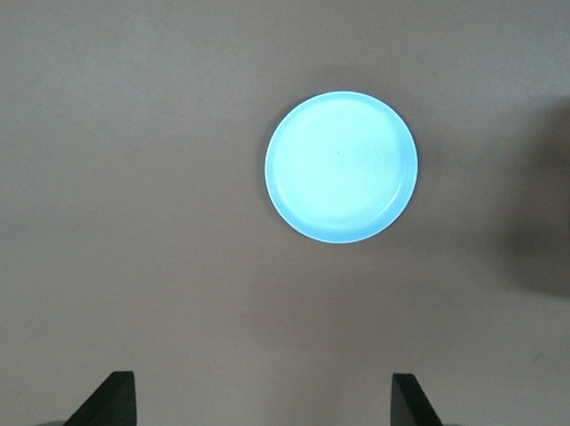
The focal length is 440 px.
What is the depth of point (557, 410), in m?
0.64
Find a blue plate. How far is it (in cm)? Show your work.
Position in the image: (343, 161)
Endpoints: (265, 167), (417, 167)
Size in pixels = 417 − 265 = 152 px
Physical size ≈ 18.4 cm
Depth = focal length × physical size / size in pixels = 440 × 18.4 / 152 = 53.3 cm
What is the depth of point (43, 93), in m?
0.53
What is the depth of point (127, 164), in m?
0.55
